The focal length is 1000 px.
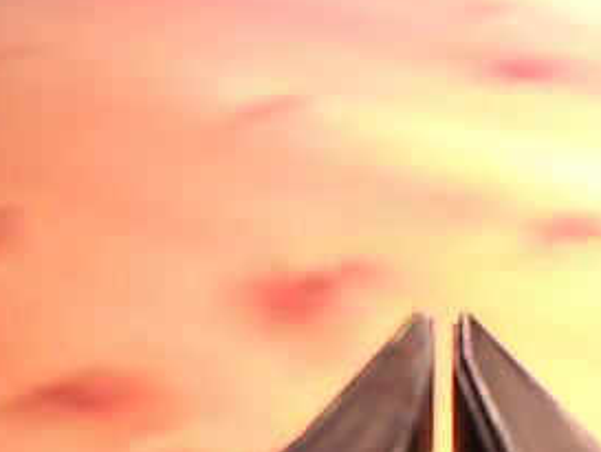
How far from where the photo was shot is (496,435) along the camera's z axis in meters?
0.097

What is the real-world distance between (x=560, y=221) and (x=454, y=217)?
0.049m

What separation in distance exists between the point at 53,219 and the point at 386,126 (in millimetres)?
167

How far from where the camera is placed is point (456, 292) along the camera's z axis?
417mm

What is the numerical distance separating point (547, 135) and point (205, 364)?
223mm

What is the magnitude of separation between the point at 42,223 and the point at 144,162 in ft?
0.191

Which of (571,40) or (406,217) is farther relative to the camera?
(571,40)

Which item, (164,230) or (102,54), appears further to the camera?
(102,54)

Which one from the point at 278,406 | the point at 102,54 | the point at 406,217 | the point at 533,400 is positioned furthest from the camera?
the point at 102,54

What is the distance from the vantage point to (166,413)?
37.0 cm

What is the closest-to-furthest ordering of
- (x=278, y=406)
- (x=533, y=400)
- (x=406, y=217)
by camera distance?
1. (x=533, y=400)
2. (x=278, y=406)
3. (x=406, y=217)

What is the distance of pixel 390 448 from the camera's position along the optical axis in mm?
96

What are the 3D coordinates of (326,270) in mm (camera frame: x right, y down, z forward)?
(11, 19, 428)

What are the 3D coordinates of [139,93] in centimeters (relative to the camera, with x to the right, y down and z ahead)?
(-8.3, -6.9, 53.1)

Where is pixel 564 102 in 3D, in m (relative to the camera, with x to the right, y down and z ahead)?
(0.144, -0.067, 0.532)

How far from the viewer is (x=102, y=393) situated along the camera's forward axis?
0.377 m

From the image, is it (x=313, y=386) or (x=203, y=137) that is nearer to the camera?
(x=313, y=386)

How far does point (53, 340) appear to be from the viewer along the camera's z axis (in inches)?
15.62

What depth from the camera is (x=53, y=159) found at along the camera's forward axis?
485mm

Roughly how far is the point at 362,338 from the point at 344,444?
302mm

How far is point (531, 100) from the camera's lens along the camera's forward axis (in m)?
0.533

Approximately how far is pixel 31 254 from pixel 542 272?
0.214 metres

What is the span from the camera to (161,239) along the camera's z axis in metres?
0.442
